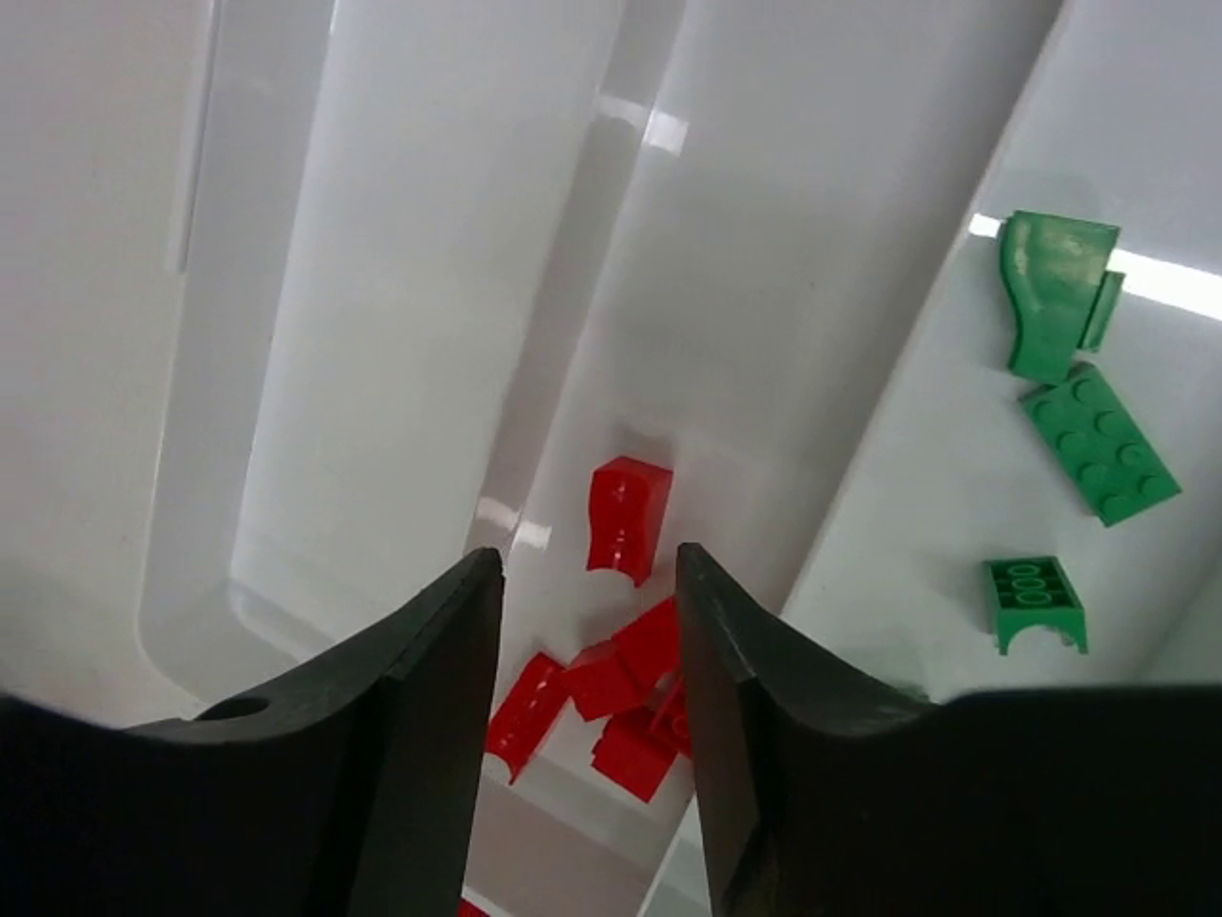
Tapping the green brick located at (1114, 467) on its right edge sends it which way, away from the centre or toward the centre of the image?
Toward the centre.

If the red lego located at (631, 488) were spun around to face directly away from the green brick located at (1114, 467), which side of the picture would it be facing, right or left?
Left.

